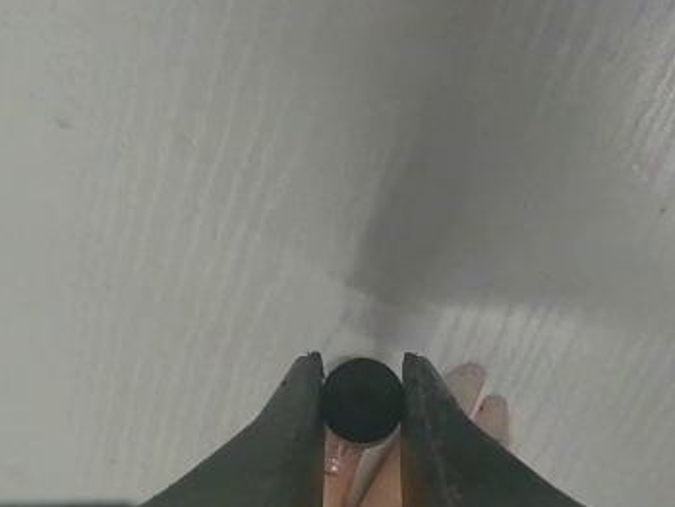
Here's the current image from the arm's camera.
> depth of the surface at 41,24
Estimated at 16.4cm.
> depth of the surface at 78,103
Estimated at 16.9cm.
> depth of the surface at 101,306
Estimated at 19.2cm.
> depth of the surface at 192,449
Estimated at 20.4cm.
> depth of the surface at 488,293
Estimated at 16.2cm.
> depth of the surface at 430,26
Estimated at 14.3cm.
